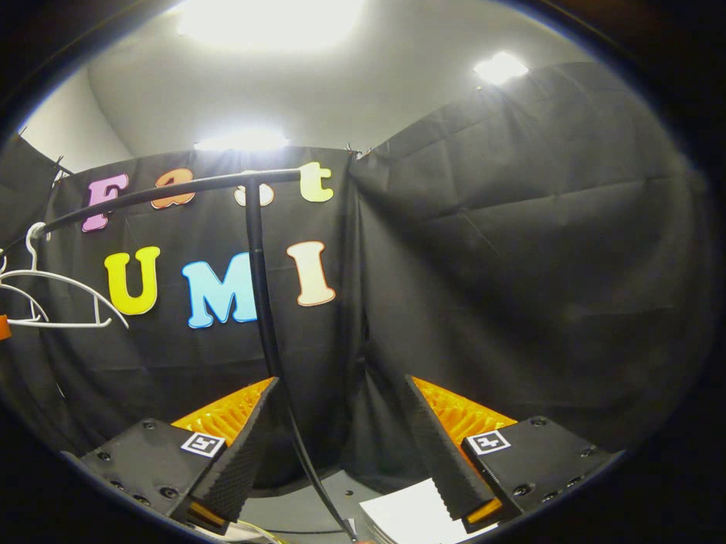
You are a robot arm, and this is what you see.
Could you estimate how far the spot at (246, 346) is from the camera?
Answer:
The depth of the spot at (246, 346) is 84.6 cm.
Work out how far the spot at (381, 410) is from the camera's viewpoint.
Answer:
The camera is separated from the spot at (381, 410) by 90.8 cm.
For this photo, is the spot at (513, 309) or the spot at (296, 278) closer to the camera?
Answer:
Of the spot at (513, 309) and the spot at (296, 278), the camera is closer to the spot at (513, 309).
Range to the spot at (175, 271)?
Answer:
Along the camera's viewing axis, the spot at (175, 271) is 81.0 cm out.
